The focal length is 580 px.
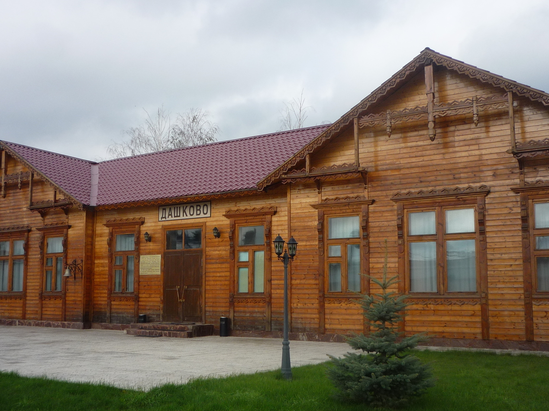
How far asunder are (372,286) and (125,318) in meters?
9.53

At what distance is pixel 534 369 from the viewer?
10.0 meters

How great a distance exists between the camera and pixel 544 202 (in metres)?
13.2

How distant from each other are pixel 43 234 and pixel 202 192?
7768 millimetres

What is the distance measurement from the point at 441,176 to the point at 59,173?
1511 centimetres

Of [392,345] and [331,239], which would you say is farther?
[331,239]

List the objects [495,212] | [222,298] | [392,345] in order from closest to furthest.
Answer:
[392,345], [495,212], [222,298]

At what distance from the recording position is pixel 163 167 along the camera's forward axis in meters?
22.2

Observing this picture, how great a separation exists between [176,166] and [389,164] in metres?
9.38

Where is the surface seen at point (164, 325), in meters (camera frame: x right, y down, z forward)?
(-3.46, 3.79, 17.91)

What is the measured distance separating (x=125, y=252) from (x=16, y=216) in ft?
19.8

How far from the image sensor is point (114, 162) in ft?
81.5

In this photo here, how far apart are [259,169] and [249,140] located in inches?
119

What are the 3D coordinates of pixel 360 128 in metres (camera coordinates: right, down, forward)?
(2.34, -2.09, 15.77)

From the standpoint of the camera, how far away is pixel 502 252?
13.5m

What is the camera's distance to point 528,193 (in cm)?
1334

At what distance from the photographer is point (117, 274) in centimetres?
2049

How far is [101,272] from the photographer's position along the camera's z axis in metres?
20.7

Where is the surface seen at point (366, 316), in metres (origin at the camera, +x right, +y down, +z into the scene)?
(1.16, 1.41, 7.29)

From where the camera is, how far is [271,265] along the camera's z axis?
17026mm

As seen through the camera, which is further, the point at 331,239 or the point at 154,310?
the point at 154,310

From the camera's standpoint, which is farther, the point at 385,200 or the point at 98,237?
the point at 98,237

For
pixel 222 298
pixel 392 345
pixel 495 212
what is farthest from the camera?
pixel 222 298
